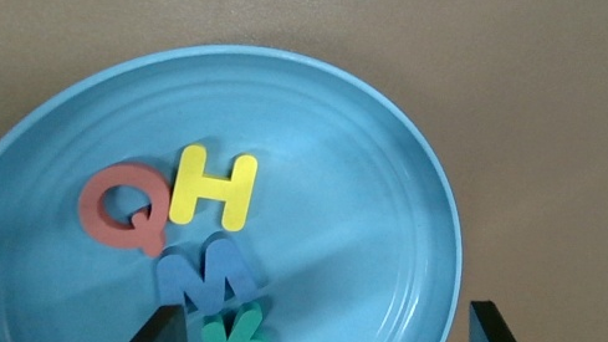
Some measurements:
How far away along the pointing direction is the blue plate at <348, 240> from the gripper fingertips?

5.5 centimeters.

